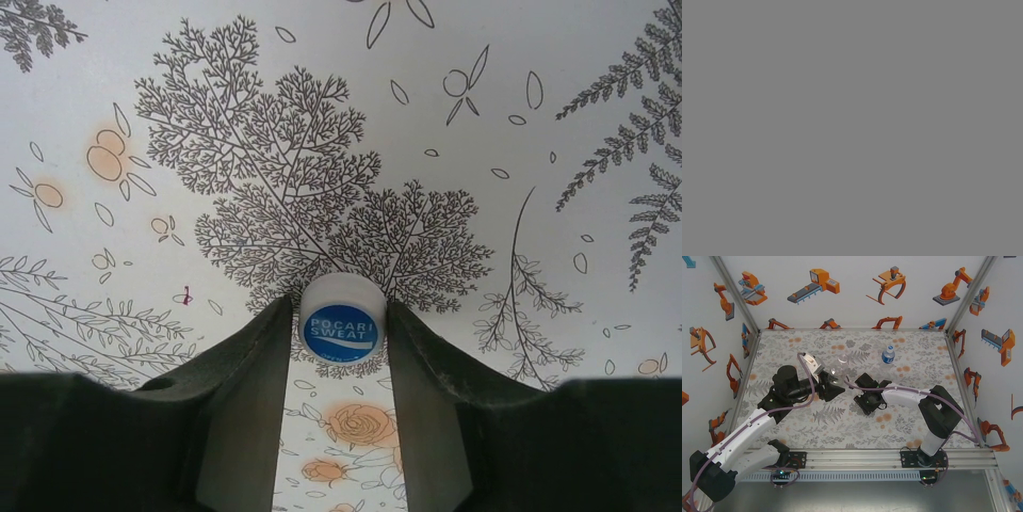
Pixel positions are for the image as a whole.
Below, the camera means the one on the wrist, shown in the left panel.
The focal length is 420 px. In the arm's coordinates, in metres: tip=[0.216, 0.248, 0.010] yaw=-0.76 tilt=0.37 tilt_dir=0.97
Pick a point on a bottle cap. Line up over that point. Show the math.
Bottle cap: pixel (342, 320)
Spot straight below the gripper: (338, 307)
Offset right in the image: about 0.003 m
Offset up in the image: about 0.006 m, after correcting for the viewing angle (in raw pixels, the point is below the landing spot)
Image right, in the arm's axes = (cos(yaw), sin(yaw)) = (cos(-0.76), sin(-0.76)) = (0.725, -0.689)
Image up, in the arm's axes = (-sin(yaw), cos(yaw)) = (0.689, 0.725)
Move = offset right * image right + offset up * image up = 0.003 * (0.725, -0.689) + 0.006 * (0.689, 0.725) = (0.006, 0.002) m
Target = tip + move = (0.216, 0.248) + (0.006, 0.002) = (0.222, 0.250) m
Length of the move = sqrt(0.006^2 + 0.002^2) = 0.006 m
Lined up to begin with (within 0.02 m)? 0.006 < 0.02, so yes
